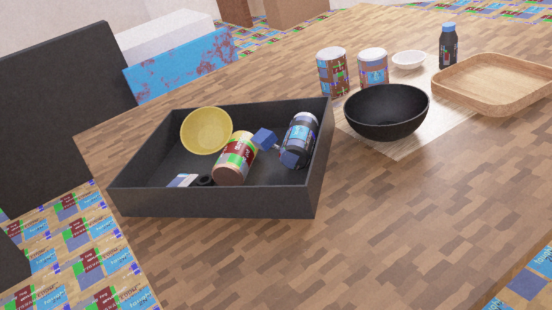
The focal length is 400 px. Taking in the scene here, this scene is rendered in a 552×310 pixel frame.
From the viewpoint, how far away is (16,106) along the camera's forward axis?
74.93 inches

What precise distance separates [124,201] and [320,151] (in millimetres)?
392

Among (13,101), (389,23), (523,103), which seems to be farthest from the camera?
(13,101)

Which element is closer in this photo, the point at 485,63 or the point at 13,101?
the point at 485,63

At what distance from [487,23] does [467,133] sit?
58.0 cm

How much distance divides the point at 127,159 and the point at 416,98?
695 millimetres

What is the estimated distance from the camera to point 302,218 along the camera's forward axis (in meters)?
0.70

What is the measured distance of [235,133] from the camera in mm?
856

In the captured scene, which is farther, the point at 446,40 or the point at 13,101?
the point at 13,101

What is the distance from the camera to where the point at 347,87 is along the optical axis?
3.329 feet

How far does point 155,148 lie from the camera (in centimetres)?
93.1

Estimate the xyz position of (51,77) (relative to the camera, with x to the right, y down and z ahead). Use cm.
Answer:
(-107.8, -37.1, 194.1)

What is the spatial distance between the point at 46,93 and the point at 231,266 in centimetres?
173.1

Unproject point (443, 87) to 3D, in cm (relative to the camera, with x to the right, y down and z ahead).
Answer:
(37.2, -15.1, 89.5)

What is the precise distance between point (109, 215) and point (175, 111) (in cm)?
114.8

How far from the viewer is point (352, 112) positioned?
87.4 centimetres

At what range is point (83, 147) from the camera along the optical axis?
3.656 ft

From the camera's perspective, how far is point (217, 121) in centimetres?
88.2

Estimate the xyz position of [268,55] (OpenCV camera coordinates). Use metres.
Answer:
(-0.024, -0.336, 1.365)

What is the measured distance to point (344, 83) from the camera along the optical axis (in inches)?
39.52

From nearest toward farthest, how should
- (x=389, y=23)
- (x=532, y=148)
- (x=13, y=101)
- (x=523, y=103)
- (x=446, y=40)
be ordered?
(x=532, y=148) < (x=523, y=103) < (x=446, y=40) < (x=389, y=23) < (x=13, y=101)

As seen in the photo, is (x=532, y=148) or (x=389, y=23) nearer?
(x=532, y=148)

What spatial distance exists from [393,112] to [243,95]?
451 millimetres
